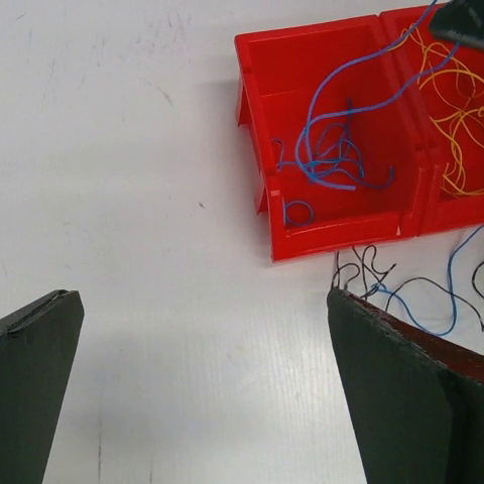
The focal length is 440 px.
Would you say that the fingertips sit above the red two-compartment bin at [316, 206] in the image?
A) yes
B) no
B
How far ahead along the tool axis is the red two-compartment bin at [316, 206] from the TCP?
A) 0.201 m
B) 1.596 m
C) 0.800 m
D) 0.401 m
A
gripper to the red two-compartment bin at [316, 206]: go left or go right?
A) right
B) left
A
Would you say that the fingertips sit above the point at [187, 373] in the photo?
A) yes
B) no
A
